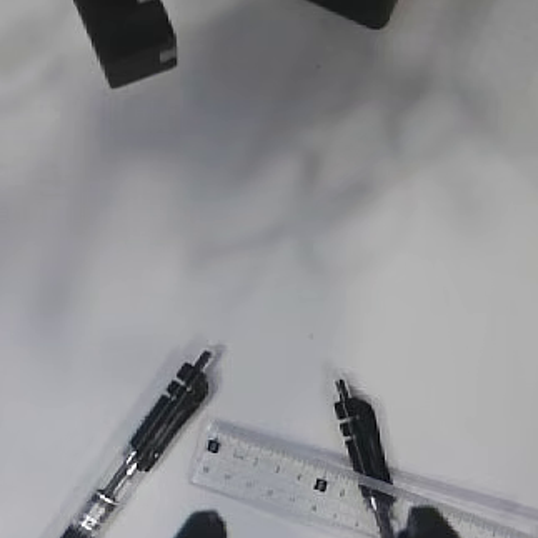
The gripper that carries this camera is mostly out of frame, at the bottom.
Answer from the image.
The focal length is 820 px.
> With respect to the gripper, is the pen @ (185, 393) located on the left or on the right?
left
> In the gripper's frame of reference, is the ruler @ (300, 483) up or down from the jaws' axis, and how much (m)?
0.122 m down
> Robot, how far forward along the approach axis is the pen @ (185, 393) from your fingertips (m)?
0.213 m
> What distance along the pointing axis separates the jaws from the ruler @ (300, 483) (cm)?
20.2 cm
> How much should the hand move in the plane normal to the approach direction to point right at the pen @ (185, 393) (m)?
0.049 m left; 0.084 m down
